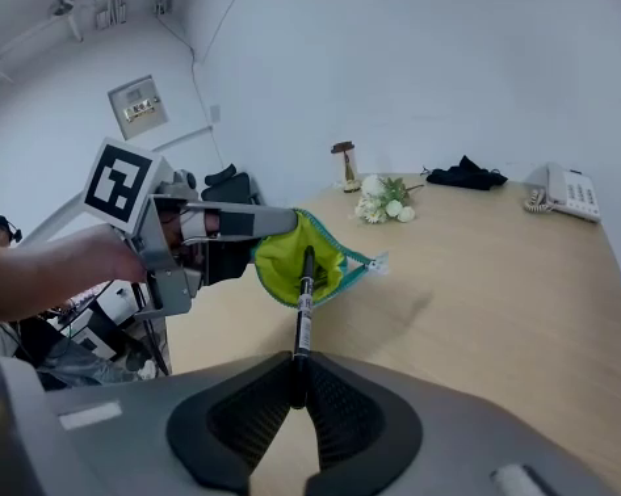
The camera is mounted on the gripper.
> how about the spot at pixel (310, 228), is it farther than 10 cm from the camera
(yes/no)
yes
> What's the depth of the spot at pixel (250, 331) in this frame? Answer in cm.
31.3
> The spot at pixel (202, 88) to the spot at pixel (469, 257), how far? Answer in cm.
272.6
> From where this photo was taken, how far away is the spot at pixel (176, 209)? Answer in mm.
147
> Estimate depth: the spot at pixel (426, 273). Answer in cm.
31.2
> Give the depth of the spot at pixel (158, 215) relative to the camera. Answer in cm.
13.8
